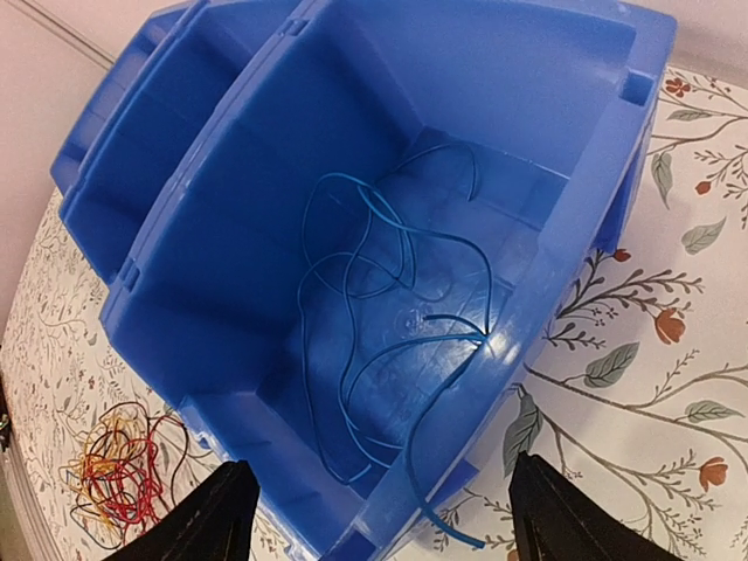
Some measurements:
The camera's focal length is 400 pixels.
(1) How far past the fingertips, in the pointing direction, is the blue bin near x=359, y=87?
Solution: approximately 151 mm
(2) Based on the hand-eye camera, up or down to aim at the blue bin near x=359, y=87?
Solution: up
